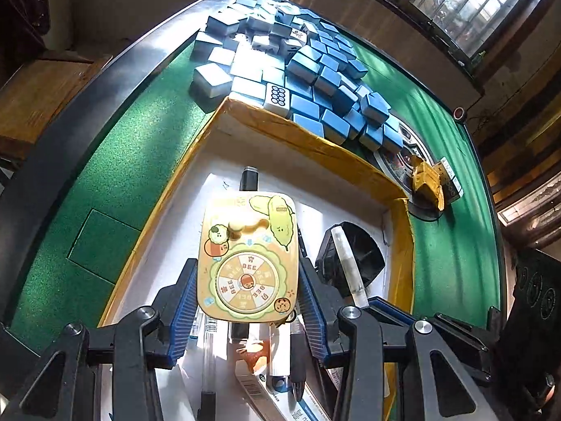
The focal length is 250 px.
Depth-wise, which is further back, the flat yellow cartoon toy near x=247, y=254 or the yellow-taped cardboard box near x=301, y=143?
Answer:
Of the flat yellow cartoon toy near x=247, y=254 and the yellow-taped cardboard box near x=301, y=143, the one with the larger depth is the yellow-taped cardboard box.
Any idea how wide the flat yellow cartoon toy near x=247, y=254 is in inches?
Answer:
Width-wise, the flat yellow cartoon toy near x=247, y=254 comes in at 1.8 inches.
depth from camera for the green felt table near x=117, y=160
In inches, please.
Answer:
Relative to the camera, the green felt table near x=117, y=160 sits at a depth of 8.1 inches.
